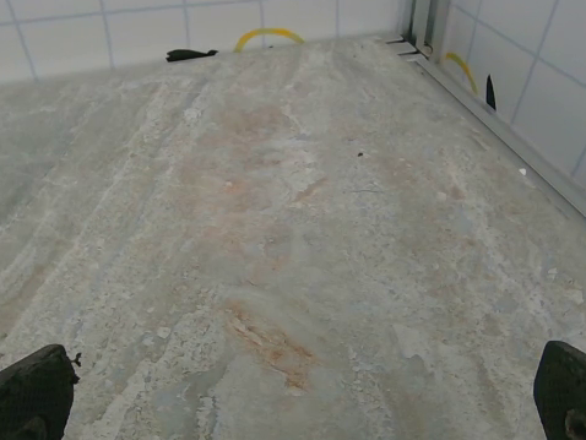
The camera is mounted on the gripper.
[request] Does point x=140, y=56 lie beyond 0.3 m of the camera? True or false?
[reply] true
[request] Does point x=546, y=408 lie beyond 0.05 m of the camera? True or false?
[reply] true
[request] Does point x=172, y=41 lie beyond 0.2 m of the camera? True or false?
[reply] true
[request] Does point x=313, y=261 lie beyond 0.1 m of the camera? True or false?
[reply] true
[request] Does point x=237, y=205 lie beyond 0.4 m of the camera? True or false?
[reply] false
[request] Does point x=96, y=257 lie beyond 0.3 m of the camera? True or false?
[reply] false
